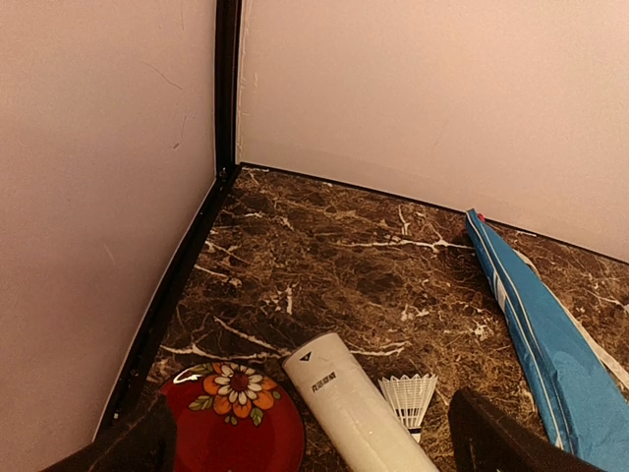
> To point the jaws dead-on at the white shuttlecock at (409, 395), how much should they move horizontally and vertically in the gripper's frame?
right 99 mm, down 178 mm
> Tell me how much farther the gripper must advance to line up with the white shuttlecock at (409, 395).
around 148 mm
